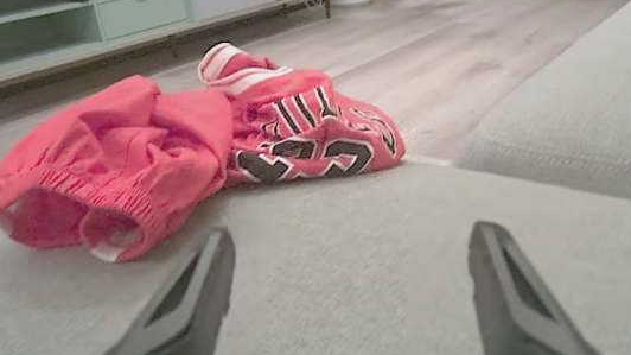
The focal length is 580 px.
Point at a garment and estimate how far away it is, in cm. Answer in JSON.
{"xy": [101, 183], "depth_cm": 34.6}
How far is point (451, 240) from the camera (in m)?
0.346
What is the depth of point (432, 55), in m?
2.323
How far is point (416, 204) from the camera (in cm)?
39.8
